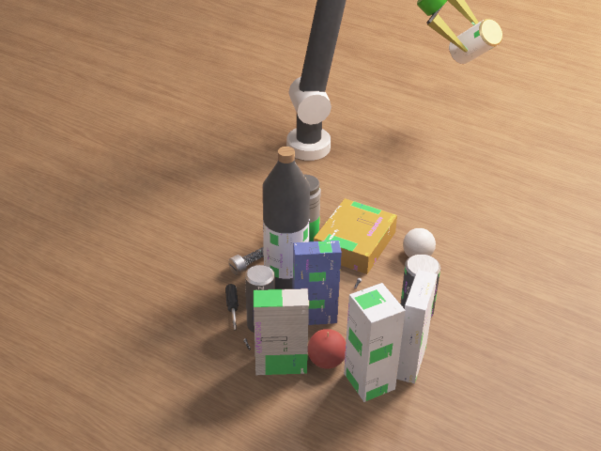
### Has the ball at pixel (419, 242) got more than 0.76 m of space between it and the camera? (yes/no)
yes

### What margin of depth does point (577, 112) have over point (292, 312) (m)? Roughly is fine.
0.8 m

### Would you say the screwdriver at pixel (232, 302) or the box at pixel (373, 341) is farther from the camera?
the screwdriver

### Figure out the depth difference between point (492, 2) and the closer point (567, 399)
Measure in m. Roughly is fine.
1.2 m

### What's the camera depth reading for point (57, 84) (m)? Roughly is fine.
2.3 m

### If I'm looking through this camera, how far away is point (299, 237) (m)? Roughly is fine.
1.6 m

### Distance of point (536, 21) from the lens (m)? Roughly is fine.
2.6 m

